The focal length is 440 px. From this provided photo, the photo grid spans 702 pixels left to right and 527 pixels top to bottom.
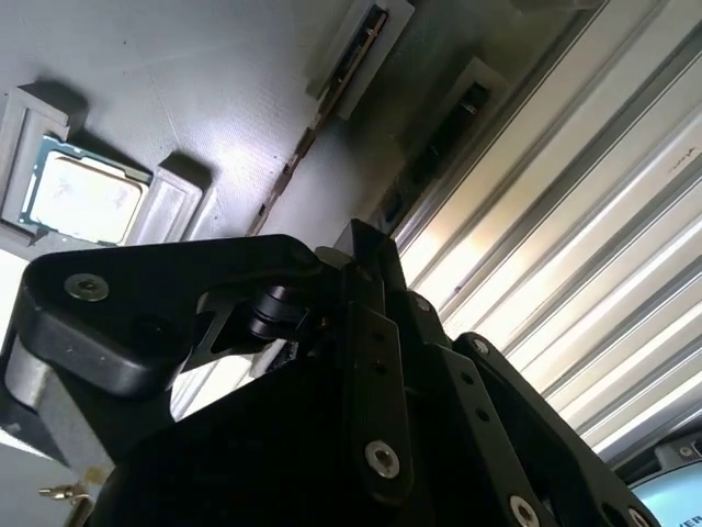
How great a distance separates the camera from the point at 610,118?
0.521 feet

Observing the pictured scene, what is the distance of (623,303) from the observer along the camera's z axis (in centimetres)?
20.1

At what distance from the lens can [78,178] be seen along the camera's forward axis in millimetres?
150

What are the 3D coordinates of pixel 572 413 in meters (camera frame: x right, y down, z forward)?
(0.122, 0.083, 0.236)

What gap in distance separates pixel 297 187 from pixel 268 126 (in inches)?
0.94

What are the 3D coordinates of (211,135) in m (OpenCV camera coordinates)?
(-0.049, -0.045, 0.152)

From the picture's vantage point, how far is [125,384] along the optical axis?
6.7 cm

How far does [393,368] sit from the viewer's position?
0.082m

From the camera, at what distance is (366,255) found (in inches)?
5.06

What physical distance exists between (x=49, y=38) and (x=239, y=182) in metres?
0.073

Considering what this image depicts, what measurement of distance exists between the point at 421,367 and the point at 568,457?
33 mm

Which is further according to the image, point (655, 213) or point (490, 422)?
point (655, 213)

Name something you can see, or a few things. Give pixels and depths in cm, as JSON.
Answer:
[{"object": "ram", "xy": [319, 114], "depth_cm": 14.9}]

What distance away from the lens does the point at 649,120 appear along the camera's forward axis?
0.523 feet

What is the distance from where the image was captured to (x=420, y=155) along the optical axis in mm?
160

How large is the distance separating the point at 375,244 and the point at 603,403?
0.182m

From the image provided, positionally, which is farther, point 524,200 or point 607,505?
point 524,200

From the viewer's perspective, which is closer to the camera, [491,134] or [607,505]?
[607,505]
